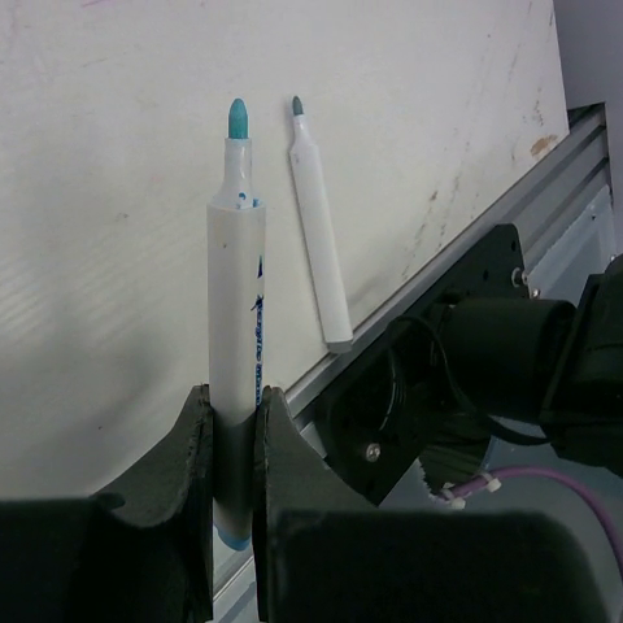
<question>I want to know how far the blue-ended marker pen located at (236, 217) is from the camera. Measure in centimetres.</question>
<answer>10.2</answer>
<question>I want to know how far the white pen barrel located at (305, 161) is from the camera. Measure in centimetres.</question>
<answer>21.2</answer>
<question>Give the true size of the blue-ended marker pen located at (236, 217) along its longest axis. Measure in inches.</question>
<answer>4.1</answer>
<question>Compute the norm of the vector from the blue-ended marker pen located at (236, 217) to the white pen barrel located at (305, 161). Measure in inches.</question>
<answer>4.8</answer>
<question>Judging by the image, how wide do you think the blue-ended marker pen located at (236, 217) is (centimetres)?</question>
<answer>1.2</answer>
